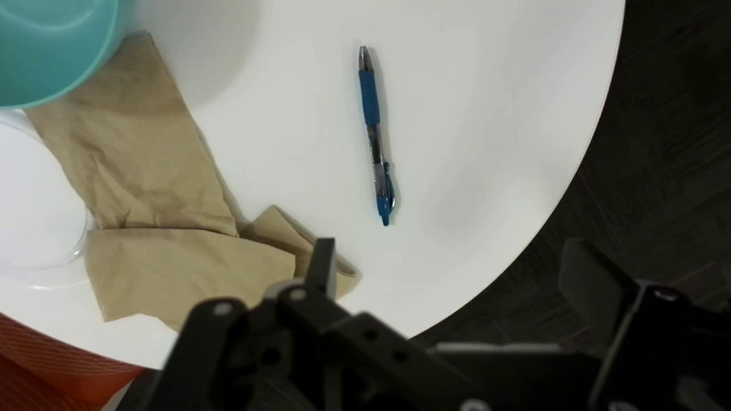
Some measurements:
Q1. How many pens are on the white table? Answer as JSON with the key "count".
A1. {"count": 1}

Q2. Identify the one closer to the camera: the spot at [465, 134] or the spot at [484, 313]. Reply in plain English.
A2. The spot at [465, 134] is closer.

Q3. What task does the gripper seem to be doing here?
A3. It seems to be reaching over a table, perhaps to pick up one of the items on it.

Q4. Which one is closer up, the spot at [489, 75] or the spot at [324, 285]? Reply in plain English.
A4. Should be the spot at [324, 285].

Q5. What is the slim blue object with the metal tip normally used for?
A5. It is used for writing or drawing on paper.

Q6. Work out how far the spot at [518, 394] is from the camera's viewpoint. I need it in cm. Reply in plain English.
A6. 8.3 centimetres.

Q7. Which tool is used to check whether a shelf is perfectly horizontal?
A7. A spirit level

